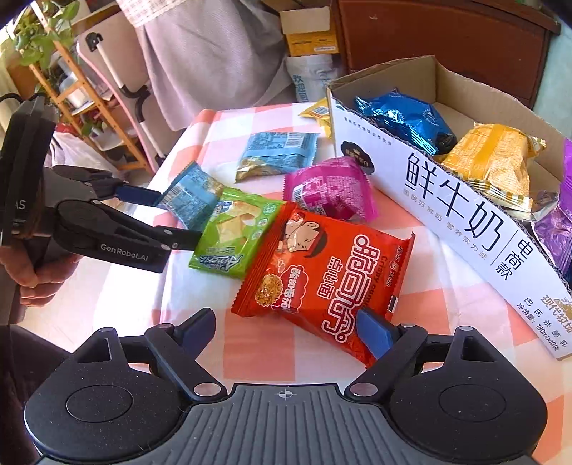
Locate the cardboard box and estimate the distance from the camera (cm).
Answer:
[465, 222], 15.0 cm

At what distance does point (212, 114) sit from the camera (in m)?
0.370

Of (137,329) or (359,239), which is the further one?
(137,329)

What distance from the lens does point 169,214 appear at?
0.274 meters

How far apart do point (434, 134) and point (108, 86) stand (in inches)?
31.13

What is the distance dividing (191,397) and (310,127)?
0.305 meters

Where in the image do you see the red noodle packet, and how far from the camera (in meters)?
(322,275), 0.164 meters

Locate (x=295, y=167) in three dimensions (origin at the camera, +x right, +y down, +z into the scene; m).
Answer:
(0.008, -0.076, 0.245)

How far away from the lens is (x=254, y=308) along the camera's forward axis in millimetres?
175

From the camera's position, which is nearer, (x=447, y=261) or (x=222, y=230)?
(x=447, y=261)

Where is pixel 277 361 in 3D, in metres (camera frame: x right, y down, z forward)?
(-0.007, 0.079, 0.175)

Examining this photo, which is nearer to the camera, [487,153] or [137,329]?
[487,153]

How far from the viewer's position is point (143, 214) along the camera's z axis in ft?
0.955

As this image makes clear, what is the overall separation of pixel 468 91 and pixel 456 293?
0.817 feet

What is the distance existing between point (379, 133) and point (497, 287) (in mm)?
143

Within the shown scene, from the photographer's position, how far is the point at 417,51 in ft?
1.192

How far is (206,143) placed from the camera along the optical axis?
32.7 centimetres

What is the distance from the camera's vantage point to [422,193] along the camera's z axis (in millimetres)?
175

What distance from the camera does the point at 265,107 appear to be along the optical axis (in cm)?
34.8
